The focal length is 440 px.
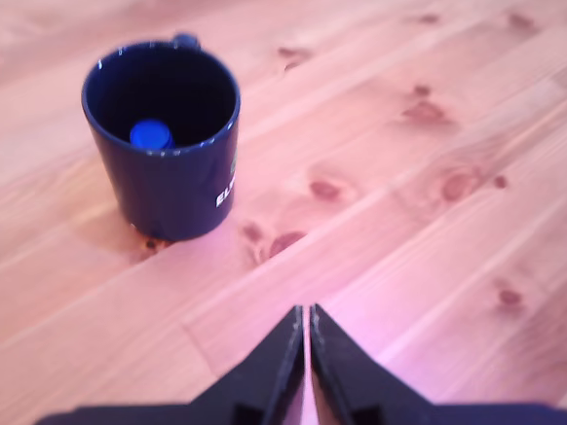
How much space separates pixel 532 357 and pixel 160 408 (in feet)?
1.002

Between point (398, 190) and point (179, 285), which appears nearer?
point (179, 285)

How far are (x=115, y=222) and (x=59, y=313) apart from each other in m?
0.067

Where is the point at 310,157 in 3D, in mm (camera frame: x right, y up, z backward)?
(21, 44, -350)

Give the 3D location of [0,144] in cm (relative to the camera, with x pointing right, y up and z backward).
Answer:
(-20.2, 4.9, -31.8)

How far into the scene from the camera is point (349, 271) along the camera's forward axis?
0.998 ft

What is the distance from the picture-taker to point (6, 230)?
0.940 feet

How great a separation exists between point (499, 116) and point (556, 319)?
18.9 cm

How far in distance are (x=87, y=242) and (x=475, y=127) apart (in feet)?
1.079

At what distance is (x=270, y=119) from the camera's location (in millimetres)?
364

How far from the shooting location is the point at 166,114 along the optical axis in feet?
0.970

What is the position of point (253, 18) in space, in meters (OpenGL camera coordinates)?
(-0.028, 0.184, -0.423)

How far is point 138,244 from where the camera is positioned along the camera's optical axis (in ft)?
0.963

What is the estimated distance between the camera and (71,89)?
1.151 ft

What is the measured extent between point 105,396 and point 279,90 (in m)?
0.266

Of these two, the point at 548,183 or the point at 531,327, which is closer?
the point at 531,327

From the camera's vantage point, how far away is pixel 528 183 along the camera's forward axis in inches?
14.45

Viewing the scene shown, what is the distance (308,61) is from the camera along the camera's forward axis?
0.404 m

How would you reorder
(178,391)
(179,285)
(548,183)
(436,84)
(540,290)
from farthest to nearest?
(436,84) > (548,183) > (540,290) > (179,285) > (178,391)

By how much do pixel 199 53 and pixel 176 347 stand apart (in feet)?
0.571

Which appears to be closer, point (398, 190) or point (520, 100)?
point (398, 190)

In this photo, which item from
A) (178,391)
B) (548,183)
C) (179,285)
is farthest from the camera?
(548,183)

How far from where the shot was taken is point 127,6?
1.336 feet
